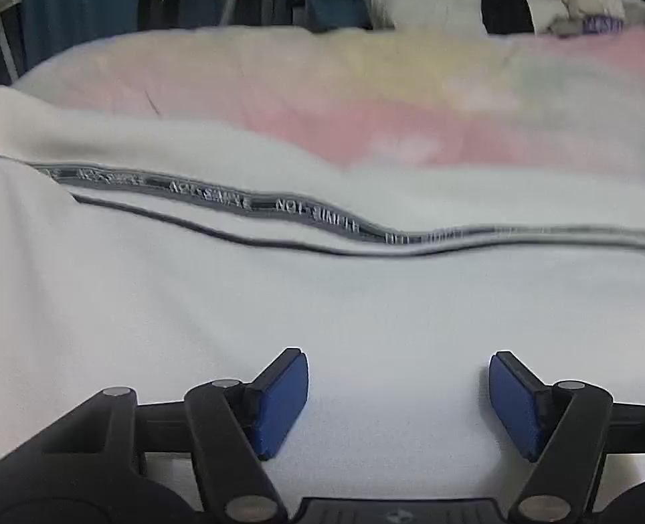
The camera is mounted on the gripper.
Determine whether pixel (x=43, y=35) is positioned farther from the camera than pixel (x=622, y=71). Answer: Yes
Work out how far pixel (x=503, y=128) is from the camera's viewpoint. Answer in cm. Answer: ~39.1 cm
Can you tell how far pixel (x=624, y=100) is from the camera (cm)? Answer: ~42.1 cm
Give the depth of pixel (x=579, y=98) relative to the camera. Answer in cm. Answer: ~42.6 cm
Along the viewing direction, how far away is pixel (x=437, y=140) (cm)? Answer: ~37.3 cm
